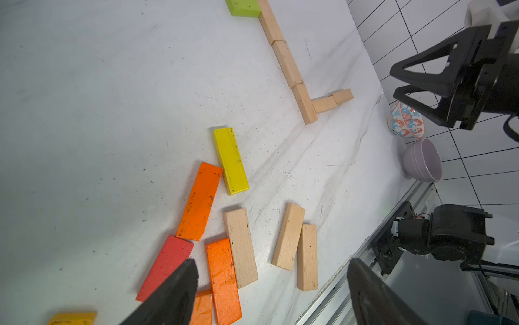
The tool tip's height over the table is 162 mm.
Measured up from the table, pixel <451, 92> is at 200 mm.
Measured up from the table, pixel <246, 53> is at 0 mm.
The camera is 254 mm above the table.
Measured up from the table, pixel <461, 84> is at 208 mm.
